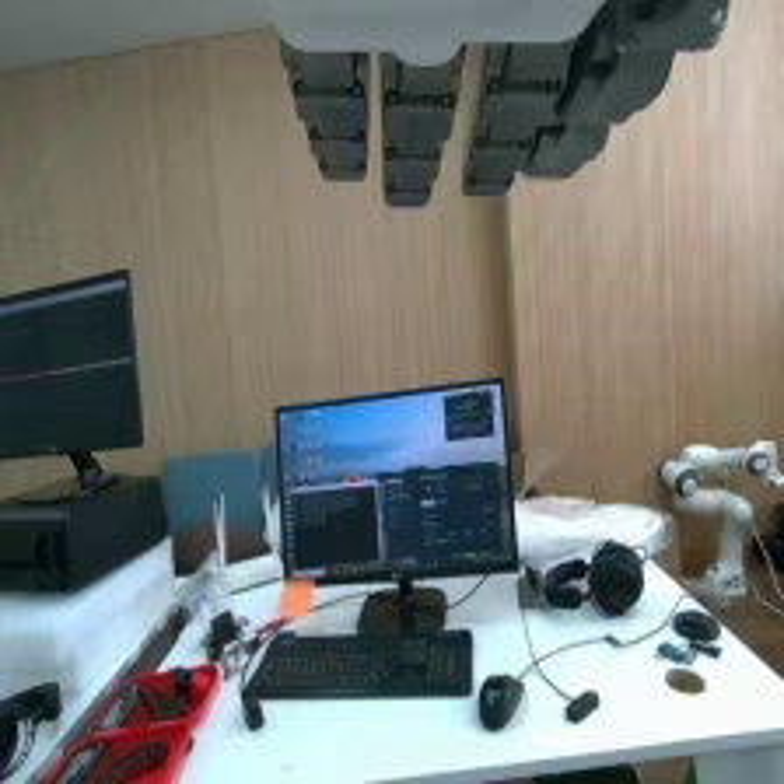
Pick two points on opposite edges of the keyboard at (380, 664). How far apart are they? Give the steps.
True size ≈ 42.9 cm
Edge pixels: (260, 667), (470, 663)
Apparent size = sqrt((470 - 260)^2 + (667 - 663)^2) = 210 px
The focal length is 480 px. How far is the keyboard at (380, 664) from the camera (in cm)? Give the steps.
Distance = focal length * true size / apparent size = 480 * 42.9 / 210 = 98.1 cm
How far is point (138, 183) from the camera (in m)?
2.790
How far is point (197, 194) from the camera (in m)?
2.763
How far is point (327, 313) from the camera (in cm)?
279.8
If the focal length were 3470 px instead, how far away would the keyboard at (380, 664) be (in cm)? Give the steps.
Distance = focal length * true size / apparent size = 3470 * 42.9 / 210 = 708.9 cm
